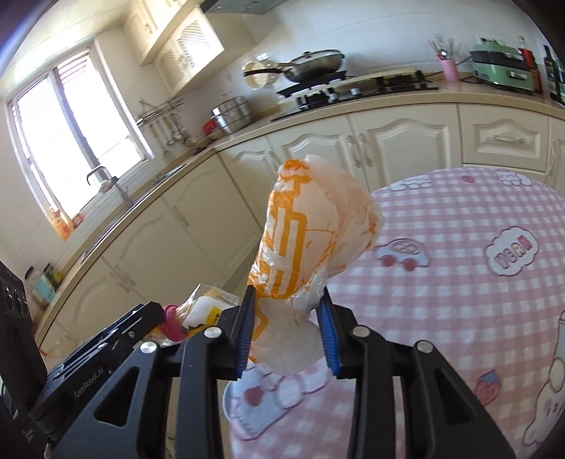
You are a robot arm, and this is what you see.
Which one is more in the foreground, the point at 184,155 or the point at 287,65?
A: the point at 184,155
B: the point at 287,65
B
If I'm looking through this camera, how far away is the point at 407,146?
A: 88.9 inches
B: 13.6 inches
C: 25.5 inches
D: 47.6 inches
C
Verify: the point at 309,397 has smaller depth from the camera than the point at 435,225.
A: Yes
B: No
A
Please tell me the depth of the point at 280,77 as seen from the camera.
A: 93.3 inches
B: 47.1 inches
B
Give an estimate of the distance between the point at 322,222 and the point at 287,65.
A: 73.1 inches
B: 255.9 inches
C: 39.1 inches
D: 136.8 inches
C
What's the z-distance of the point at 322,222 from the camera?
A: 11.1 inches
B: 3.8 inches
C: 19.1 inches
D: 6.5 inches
B
